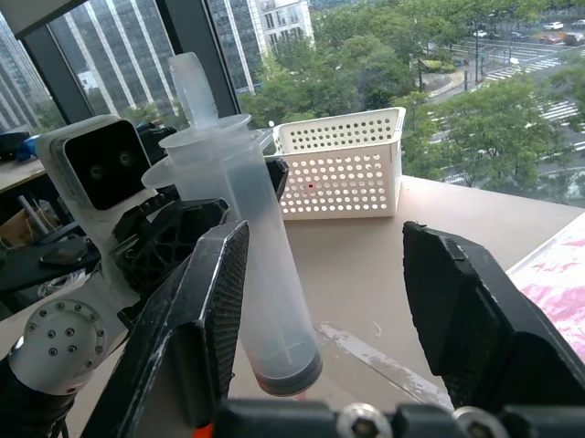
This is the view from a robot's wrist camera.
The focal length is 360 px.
Prompt: is the point at (144, 267) closer than 40 cm to the camera
(yes/no)
Response: yes

Prompt: how far past the point at (33, 370) is the point at (302, 147), depth-wise
Response: 46.3 cm

Prompt: is the point at (388, 127) behind the point at (440, 217) depth-wise
(yes/no)
Response: yes

Prompt: Which is nearer to us in this shot, the point at (535, 236) or the point at (429, 360)?
Response: the point at (429, 360)

